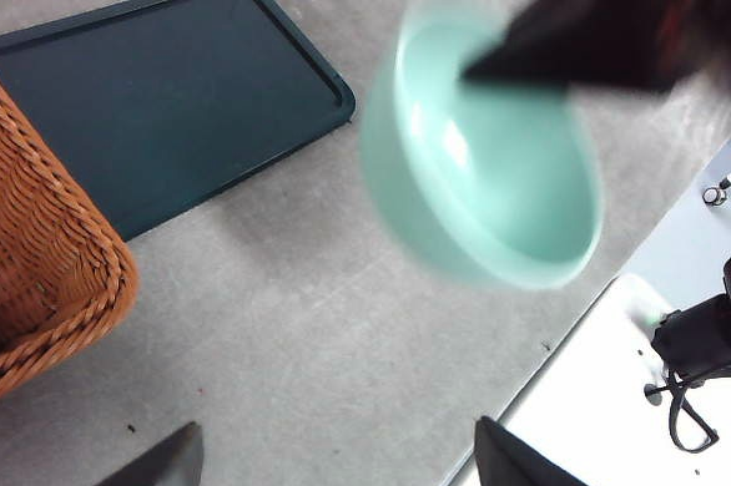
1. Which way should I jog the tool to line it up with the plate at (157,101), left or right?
left
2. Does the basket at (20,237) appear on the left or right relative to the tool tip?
left
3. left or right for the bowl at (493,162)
right
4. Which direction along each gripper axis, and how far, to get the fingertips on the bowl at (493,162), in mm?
84 right; 32 up; 220 forward
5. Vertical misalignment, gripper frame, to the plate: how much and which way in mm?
62 up
